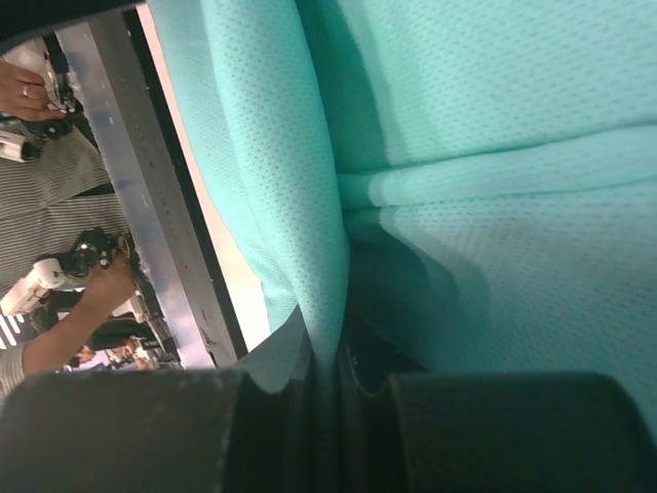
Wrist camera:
The camera sees the point at <157, 173> at a depth of 35.0 cm.
In this image, the depth of the point at <382, 325> is roughly 13.2 cm.
The camera sees the point at <370, 199> at a depth of 11.1 cm.
The z-distance from the camera to the point at <318, 90> is 10.4 cm.
The point at <179, 166> lies at roughly 30.5 cm from the camera.
